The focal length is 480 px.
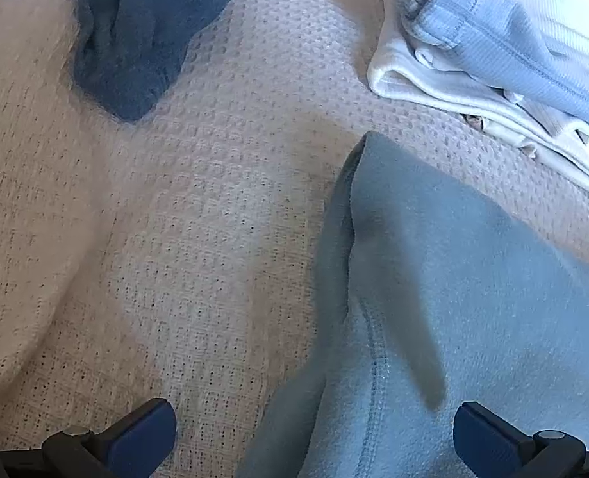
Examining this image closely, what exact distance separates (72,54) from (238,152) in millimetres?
86

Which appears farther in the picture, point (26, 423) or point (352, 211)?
point (352, 211)

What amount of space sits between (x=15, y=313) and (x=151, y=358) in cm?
4.8

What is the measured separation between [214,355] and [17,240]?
0.251 feet

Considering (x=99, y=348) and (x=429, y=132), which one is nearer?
(x=99, y=348)

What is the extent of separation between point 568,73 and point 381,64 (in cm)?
10.7

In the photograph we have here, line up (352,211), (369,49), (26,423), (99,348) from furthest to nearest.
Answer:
(369,49) > (352,211) > (99,348) > (26,423)

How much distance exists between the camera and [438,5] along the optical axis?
0.220 meters

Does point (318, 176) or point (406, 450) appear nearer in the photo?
point (406, 450)

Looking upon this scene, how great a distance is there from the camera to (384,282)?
0.156 meters

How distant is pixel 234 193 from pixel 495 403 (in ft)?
0.424

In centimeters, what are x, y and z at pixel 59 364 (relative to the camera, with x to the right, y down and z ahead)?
(-7.0, 3.5, 12.6)

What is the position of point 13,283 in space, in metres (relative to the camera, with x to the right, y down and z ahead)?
(-0.085, 0.011, 0.128)

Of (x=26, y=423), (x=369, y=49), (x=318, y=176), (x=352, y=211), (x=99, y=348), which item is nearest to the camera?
(x=26, y=423)

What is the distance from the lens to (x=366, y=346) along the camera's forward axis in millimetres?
146

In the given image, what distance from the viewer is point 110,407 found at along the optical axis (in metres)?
0.130

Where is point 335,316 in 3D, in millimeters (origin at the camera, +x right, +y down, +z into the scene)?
(14, 27, 165)

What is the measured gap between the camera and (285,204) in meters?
0.197

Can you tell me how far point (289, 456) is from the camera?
13.6 centimetres

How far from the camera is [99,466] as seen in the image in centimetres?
7.7

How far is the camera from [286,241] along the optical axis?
7.41 inches

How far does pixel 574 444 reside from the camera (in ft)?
0.269

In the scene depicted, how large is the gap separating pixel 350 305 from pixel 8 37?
0.179 metres
